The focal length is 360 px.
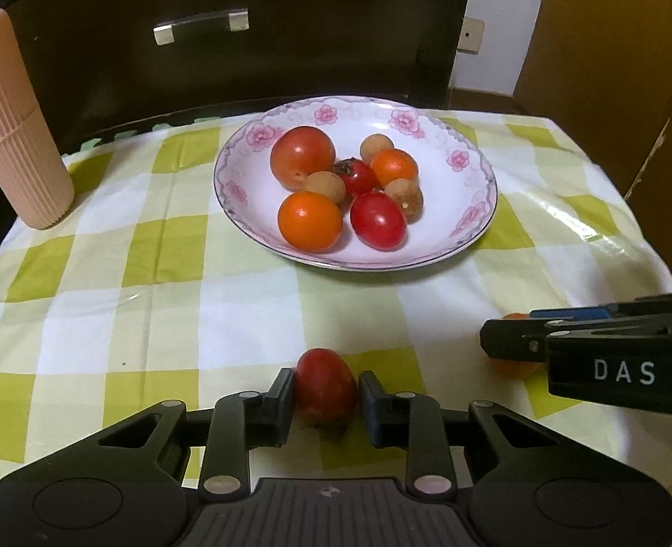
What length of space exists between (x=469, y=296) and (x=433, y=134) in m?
0.138

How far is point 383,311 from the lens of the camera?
0.196 meters

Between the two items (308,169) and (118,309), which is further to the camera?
(308,169)

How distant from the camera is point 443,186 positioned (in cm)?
24.6

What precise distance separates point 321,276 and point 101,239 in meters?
0.164

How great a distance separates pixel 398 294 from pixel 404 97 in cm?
29.5

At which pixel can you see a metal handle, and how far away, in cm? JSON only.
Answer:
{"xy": [201, 23], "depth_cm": 25.8}

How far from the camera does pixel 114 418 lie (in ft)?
0.483

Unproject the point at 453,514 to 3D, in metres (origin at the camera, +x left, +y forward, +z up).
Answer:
(-0.021, 0.049, -0.041)

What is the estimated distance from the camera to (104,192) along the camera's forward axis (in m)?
0.249

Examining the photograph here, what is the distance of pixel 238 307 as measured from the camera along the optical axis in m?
0.193

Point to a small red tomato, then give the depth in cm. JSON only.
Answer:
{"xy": [325, 388], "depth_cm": 13.9}

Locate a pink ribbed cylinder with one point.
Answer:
(5, 122)

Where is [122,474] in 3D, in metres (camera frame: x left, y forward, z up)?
(0.043, 0.054, -0.040)

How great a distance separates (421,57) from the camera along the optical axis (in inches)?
13.65

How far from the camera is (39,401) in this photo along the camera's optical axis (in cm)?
14.4

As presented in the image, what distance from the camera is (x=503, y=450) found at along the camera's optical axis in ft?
0.217

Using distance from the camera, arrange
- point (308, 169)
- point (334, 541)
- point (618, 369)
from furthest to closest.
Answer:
point (308, 169) > point (618, 369) > point (334, 541)

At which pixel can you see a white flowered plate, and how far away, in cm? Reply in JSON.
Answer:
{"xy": [474, 223], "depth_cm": 19.9}

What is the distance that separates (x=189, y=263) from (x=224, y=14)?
0.244 meters

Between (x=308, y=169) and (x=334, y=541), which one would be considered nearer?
(x=334, y=541)
